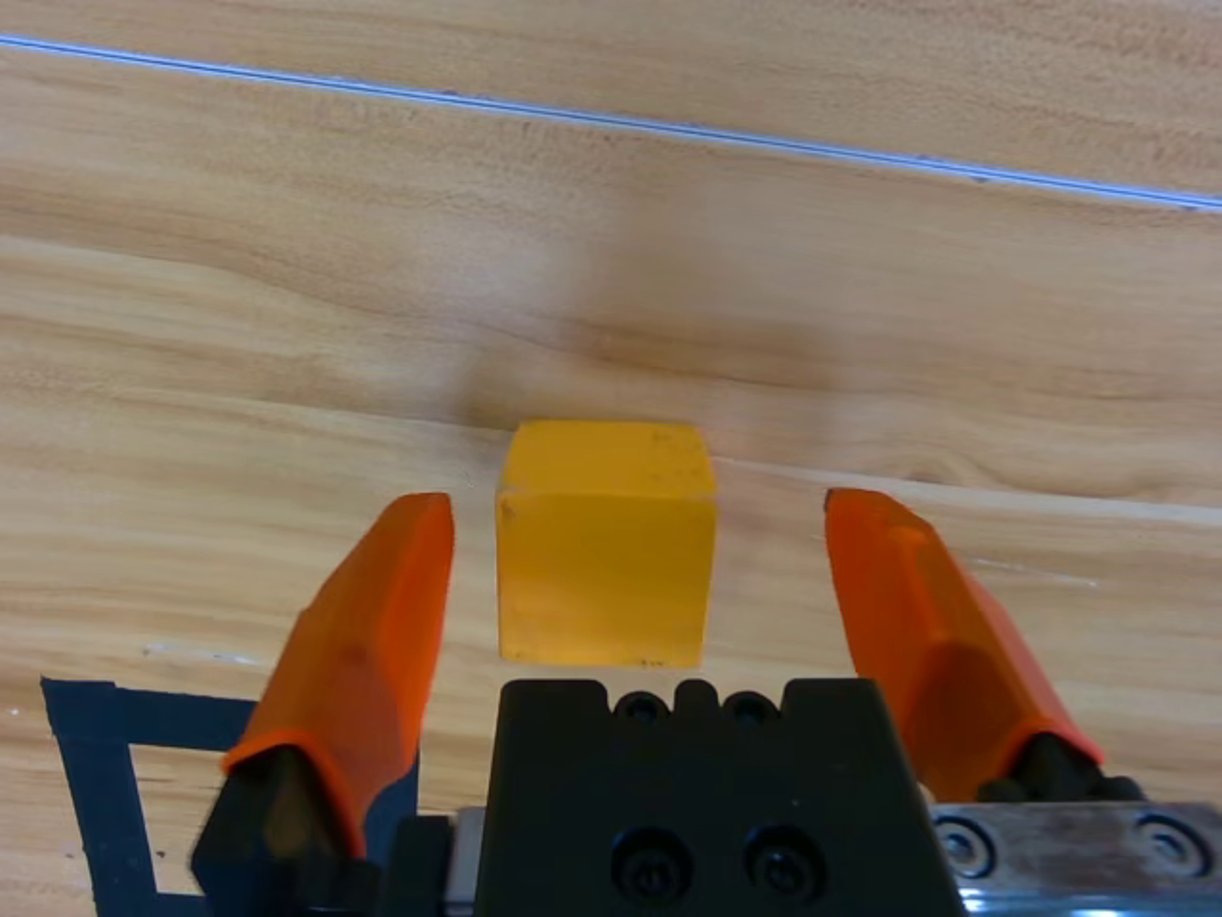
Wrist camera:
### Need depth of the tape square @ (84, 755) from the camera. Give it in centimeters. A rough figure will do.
Roughly 21 centimeters.

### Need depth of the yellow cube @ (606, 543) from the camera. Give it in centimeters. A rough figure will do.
Roughly 13 centimeters.

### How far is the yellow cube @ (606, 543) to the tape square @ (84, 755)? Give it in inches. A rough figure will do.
They're about 7 inches apart.

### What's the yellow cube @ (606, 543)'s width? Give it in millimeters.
I'd say 38 millimeters.

